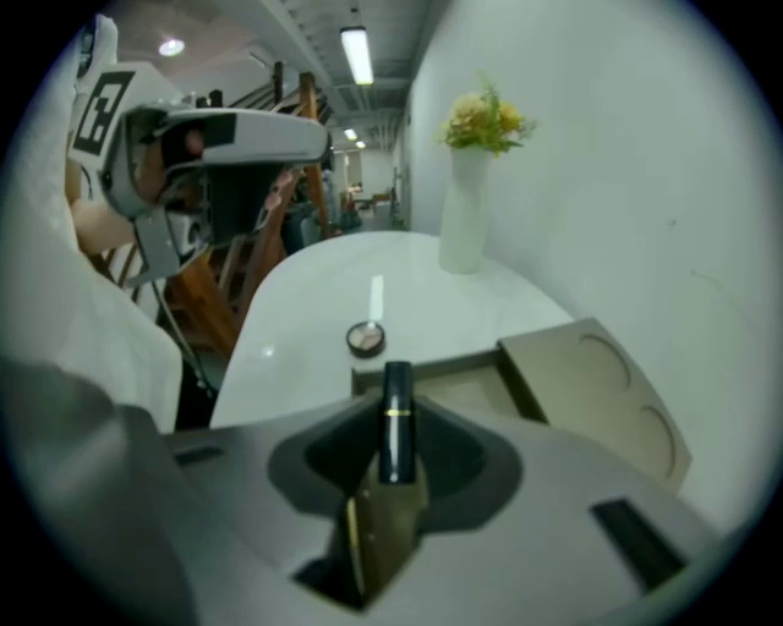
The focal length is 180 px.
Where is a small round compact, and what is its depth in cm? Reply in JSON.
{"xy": [365, 338], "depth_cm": 21.9}
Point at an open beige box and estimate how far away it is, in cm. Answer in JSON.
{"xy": [482, 389], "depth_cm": 17.4}
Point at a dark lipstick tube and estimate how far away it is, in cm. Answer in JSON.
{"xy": [395, 389], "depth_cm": 11.3}
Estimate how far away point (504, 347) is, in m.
0.17
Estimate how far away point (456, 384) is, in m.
0.18
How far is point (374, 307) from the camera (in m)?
0.29
